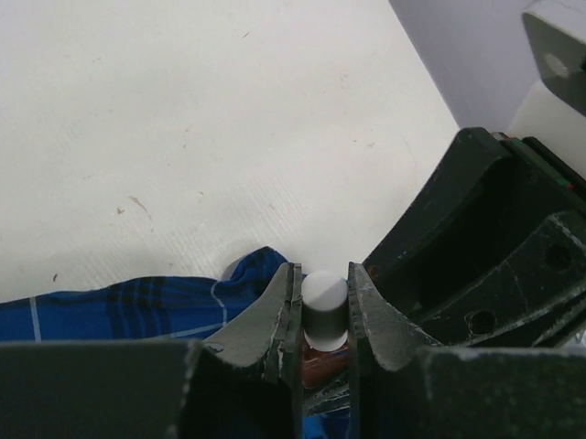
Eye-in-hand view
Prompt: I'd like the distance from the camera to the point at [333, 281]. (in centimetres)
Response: 12.8 cm.

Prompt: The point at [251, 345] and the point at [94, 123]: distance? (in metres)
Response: 0.335 m.

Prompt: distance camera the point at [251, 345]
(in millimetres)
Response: 75 mm.

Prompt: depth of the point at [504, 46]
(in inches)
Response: 21.8 in.

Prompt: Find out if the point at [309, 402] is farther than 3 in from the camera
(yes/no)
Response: Yes.

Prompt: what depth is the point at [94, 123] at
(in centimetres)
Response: 35.1 cm.

